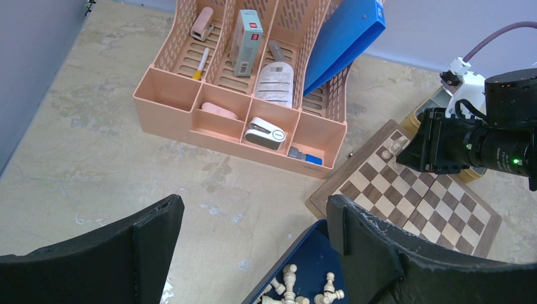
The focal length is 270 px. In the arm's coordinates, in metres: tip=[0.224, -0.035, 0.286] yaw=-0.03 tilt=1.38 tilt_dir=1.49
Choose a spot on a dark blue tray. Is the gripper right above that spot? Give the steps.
Dark blue tray: at (310, 253)
Where the gripper would land: (217, 273)
Gap right in the picture ≈ 0.139 m
Gap up in the picture ≈ 0.033 m
Picture right, in the arm's axes = (cos(yaw), sin(yaw)) = (cos(-0.03), sin(-0.03)) = (1.000, -0.030)
Picture up, in the arm's axes = (-sin(yaw), cos(yaw)) = (0.030, 1.000)
Move = gap right * picture right + gap up * picture up = 0.139 * (1.000, -0.030) + 0.033 * (0.030, 1.000) = (0.140, 0.029) m
Goal = tip + move = (0.224, -0.035) + (0.140, 0.029) = (0.364, -0.006) m
Distance to move = sqrt(0.140^2 + 0.029^2) = 0.143 m
Lined up (within 0.02 m)? 0.143 >= 0.02, so no
